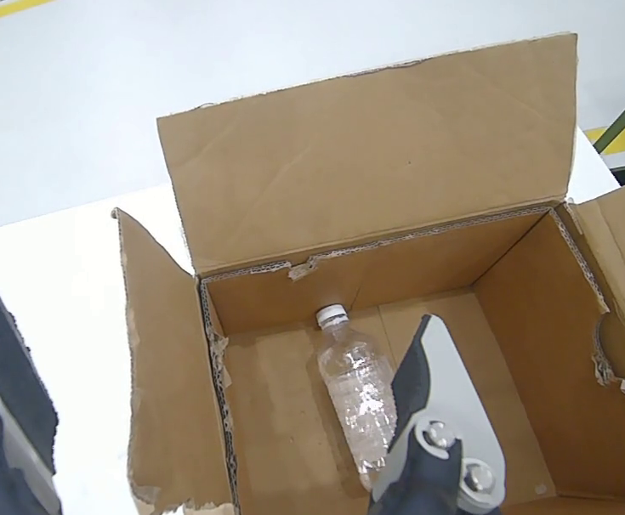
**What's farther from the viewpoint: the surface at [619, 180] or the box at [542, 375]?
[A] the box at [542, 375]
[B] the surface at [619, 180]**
B

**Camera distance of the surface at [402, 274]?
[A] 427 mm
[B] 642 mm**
A

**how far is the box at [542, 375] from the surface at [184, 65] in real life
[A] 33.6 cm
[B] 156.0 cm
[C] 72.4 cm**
B

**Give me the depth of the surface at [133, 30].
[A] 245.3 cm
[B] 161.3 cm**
B

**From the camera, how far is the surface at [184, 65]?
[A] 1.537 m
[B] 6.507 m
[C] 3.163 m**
A

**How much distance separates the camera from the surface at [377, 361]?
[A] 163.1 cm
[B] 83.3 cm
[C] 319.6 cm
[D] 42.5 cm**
D

